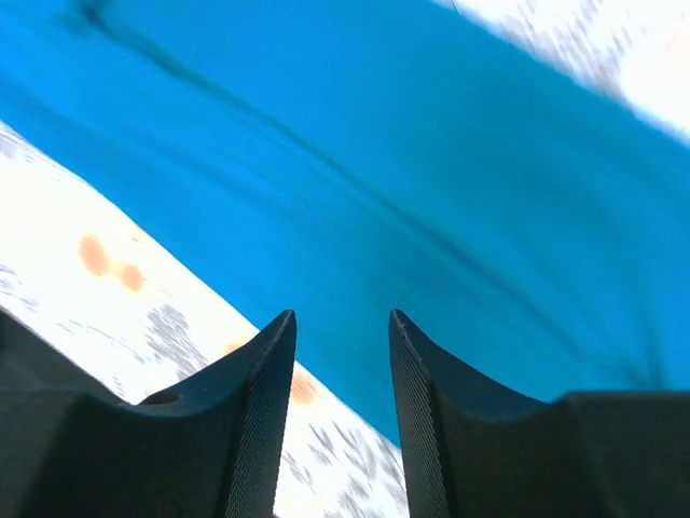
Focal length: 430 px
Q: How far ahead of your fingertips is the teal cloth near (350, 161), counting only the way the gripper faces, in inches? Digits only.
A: 3.9
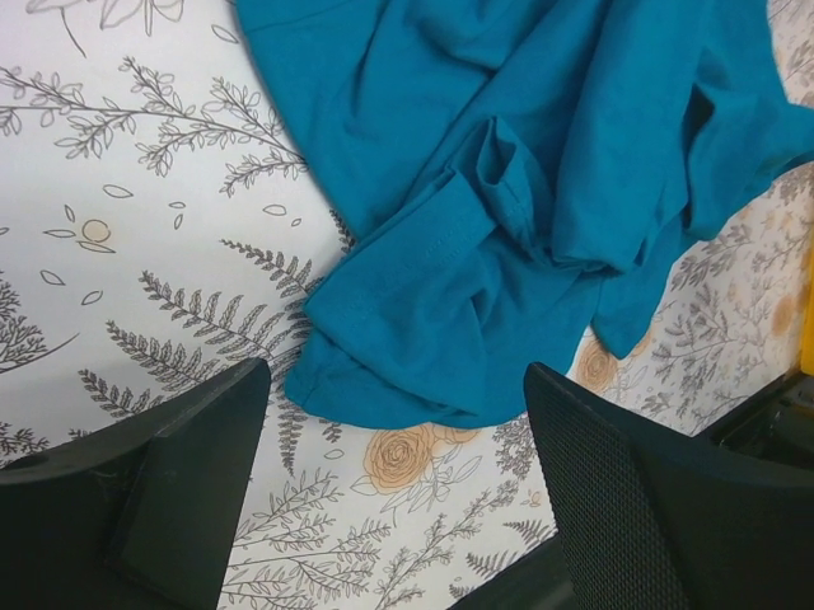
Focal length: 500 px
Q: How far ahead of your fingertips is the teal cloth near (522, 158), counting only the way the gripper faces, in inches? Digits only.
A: 3.8
